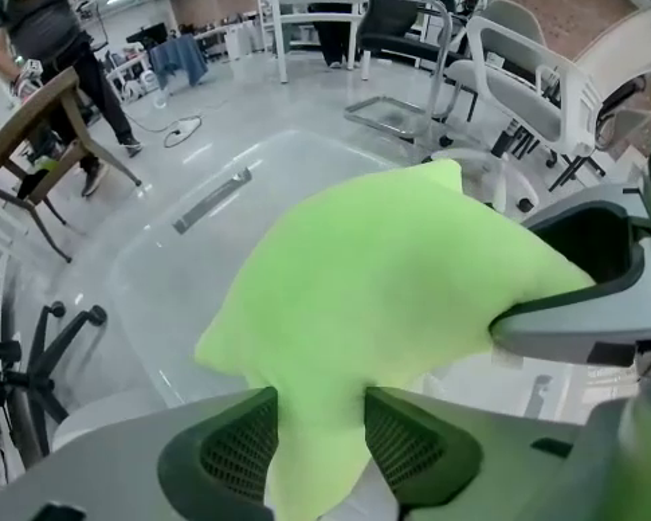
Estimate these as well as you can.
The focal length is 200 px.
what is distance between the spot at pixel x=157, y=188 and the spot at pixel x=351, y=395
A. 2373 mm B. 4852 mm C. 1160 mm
C.
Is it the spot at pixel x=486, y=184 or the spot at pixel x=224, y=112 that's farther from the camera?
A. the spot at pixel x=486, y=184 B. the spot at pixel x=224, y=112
B.
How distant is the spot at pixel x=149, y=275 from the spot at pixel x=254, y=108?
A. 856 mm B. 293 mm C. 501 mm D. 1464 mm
D.
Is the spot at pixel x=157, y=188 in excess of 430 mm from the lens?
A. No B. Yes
B.
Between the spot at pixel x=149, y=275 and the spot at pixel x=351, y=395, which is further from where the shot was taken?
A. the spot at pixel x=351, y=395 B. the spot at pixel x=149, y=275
B.
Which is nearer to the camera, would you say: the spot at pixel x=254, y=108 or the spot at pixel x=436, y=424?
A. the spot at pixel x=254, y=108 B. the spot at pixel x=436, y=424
B.
